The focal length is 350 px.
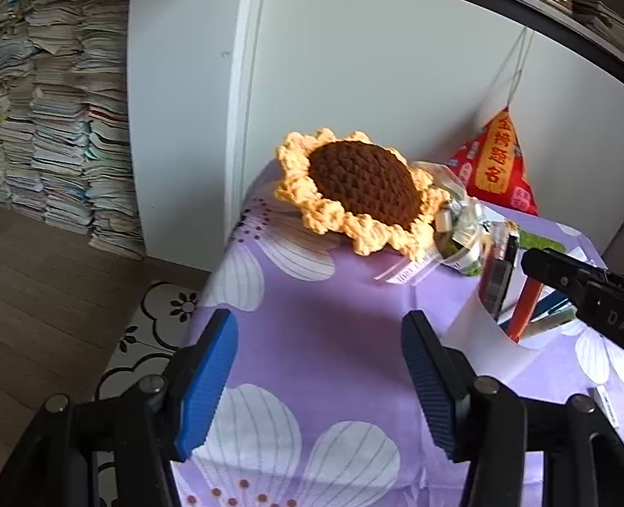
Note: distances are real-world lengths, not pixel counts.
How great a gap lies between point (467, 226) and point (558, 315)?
17.9cm

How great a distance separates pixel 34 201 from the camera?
933 mm

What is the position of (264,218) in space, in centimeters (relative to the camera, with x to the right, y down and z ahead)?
(-5.3, -3.9, 38.2)

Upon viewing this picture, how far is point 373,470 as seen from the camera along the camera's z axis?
0.20m

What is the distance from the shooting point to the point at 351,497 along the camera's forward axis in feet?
0.61

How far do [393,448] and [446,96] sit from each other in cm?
61.8

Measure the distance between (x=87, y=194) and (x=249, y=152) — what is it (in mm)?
554

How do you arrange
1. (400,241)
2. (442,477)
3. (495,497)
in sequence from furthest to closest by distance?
1. (400,241)
2. (442,477)
3. (495,497)

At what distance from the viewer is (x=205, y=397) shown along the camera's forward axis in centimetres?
8.5

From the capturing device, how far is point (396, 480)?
19.6 cm

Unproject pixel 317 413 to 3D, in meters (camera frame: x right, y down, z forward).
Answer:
(0.003, 0.115, 0.230)

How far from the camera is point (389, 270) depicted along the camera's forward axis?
334 millimetres

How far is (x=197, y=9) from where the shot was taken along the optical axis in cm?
47.1

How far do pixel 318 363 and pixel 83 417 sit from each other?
21.0cm

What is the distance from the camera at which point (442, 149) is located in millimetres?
665

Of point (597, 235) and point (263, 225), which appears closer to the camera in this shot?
point (263, 225)

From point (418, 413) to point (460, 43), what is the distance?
0.61 m

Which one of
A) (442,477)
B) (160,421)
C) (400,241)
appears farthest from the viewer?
(400,241)

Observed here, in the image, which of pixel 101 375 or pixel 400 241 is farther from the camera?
pixel 101 375

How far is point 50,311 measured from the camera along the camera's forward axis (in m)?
0.77

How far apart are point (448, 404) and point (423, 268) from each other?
30.4cm

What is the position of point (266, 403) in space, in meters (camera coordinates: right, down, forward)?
(-0.033, 0.107, 0.230)
